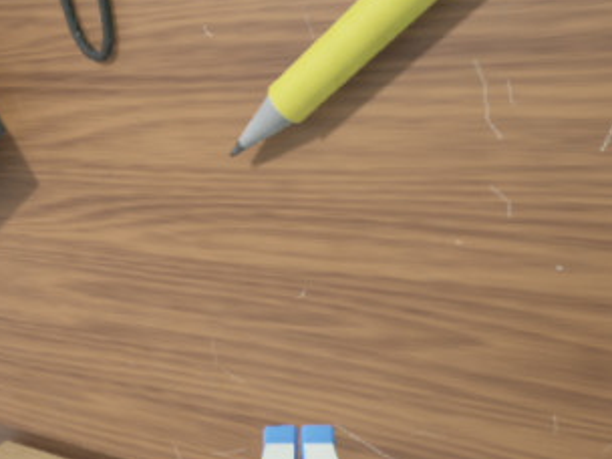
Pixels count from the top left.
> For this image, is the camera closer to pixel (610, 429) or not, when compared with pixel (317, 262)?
Yes
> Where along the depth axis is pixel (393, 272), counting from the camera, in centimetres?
18.3 centimetres
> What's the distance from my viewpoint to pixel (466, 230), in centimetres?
17.0 centimetres
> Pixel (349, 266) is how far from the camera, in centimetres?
18.9 centimetres
